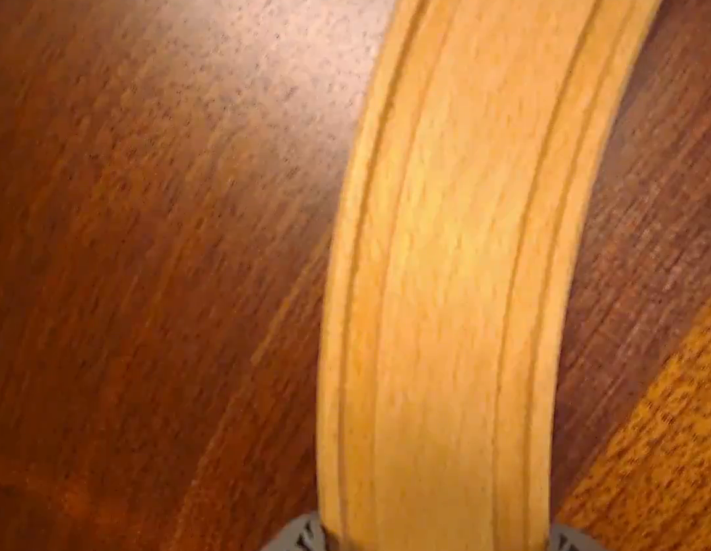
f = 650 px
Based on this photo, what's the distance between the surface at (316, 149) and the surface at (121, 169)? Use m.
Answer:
The distance is about 0.037 m.
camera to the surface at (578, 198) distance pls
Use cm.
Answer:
Roughly 10.3 cm from the viewpoint.
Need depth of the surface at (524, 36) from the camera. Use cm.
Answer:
Looks like 10.4 cm.
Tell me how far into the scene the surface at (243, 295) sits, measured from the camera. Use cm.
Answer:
I'd estimate 12.1 cm.
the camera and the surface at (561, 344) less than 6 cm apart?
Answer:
no
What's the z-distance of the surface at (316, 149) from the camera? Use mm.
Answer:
I'd estimate 119 mm.
